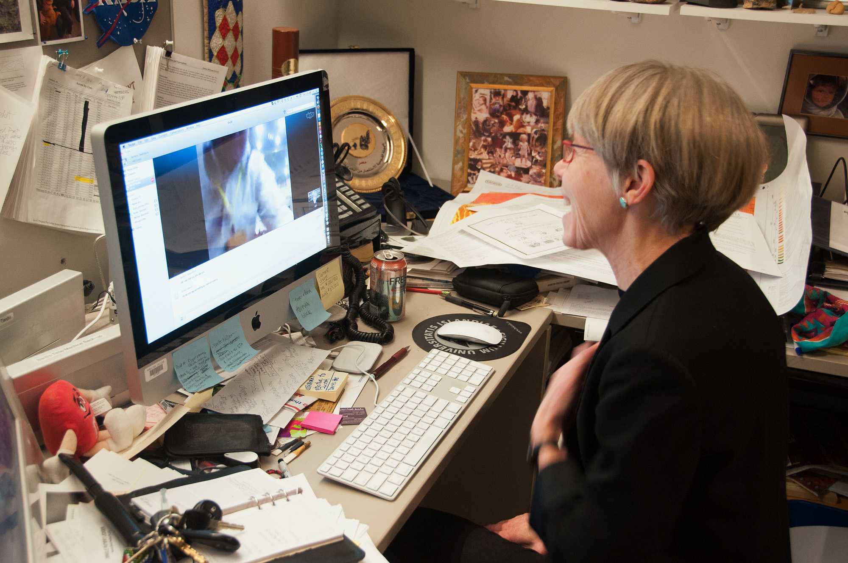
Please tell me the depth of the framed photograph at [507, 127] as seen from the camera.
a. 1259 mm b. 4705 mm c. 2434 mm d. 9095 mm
c.
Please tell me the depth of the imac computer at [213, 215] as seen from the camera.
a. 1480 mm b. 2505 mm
a.
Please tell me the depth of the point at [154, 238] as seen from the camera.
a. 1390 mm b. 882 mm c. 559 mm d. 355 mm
a.
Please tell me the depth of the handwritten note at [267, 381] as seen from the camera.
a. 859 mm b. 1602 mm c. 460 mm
b.
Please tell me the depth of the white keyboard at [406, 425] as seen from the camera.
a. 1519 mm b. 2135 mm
a.
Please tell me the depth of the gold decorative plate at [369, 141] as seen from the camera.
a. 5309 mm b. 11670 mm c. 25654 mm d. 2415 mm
d.
